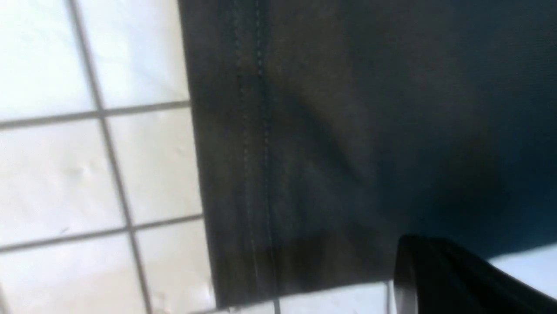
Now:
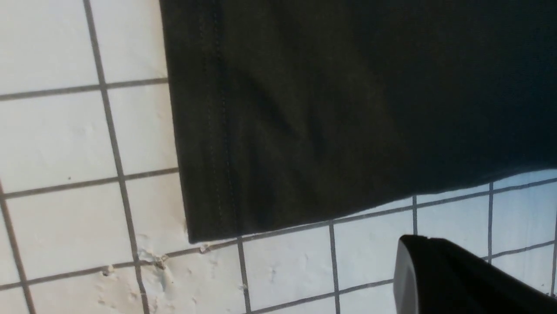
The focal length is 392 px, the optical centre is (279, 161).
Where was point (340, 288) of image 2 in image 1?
out of view
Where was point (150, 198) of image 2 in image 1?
[167, 252]
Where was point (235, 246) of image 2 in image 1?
[270, 304]
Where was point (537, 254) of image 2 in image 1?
out of view
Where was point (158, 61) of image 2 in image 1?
[176, 79]
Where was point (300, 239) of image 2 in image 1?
[352, 297]
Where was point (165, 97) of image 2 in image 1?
[186, 127]
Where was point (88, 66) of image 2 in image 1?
[79, 85]
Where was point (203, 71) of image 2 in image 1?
[237, 92]
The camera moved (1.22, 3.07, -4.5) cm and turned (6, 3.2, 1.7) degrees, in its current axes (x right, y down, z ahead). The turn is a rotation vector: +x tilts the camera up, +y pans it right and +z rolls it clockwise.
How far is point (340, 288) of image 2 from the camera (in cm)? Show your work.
Same point in image 1: out of view, so can't triangulate
Depth ≈ 20.9 cm
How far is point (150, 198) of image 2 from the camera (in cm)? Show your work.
Same point in image 1: (167, 252)
Lens distortion: small
Corrected for the turn = (167, 252) rotated by (-6, -3.2, -1.7) degrees = (142, 302)
Shift in y = 302 − 198 = 104 px
Pixels from centre = 302 − 161 = 141 px
Depth = (focal length × move down − pixels from centre × move ahead) / shift = (392 × 3.07 − 141 × (-4.5)) / 104 = (1203.44 − (-634.5)) / 104 = 1837.94 / 104 = 17.7 cm
